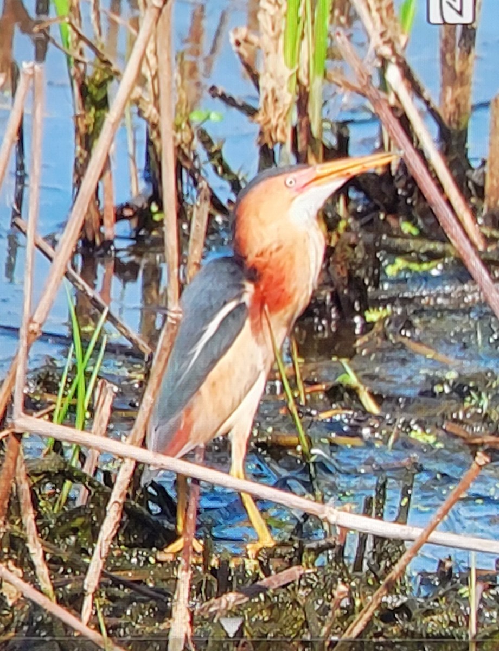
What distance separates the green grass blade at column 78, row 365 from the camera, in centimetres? Roughly 95.1 centimeters
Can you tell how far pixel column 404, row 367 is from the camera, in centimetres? Roughly 96.2 centimeters
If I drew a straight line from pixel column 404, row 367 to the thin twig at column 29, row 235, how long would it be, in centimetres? Roughly 22.9 centimeters
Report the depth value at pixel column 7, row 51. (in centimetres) Roughly 94.2 centimeters
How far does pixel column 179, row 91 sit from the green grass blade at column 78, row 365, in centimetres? Roughly 16.6 centimeters
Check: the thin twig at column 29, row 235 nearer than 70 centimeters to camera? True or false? False
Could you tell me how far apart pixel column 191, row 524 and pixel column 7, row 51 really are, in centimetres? Roughly 28.8 centimeters
